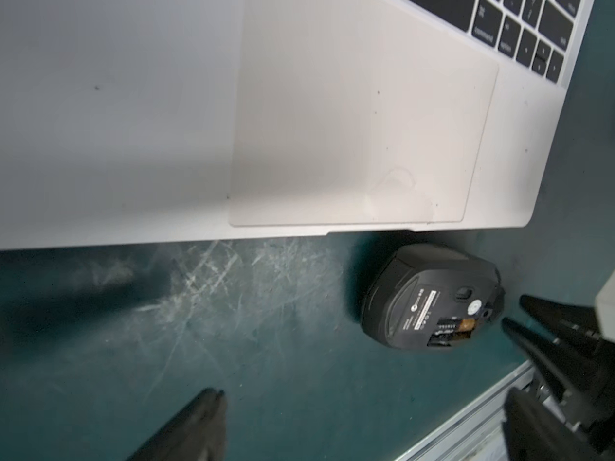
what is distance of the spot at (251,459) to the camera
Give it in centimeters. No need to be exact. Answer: approximately 17 centimeters
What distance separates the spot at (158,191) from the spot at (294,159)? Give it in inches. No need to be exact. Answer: approximately 2 inches
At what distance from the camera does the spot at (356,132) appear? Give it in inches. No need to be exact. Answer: approximately 5 inches
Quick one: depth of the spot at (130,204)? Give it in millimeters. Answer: approximately 110 millimeters
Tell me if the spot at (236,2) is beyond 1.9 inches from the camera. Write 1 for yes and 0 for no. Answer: 1
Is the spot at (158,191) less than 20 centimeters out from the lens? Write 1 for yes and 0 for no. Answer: 1
